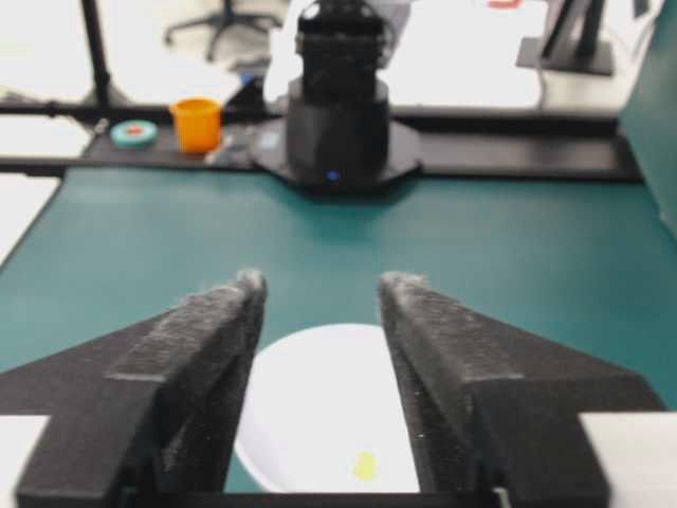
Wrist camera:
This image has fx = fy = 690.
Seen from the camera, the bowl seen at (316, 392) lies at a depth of 47.6 centimetres.
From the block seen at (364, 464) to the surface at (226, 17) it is 293.7 centimetres.
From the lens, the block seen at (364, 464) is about 42.5 centimetres away.
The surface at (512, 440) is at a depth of 8.6 centimetres.
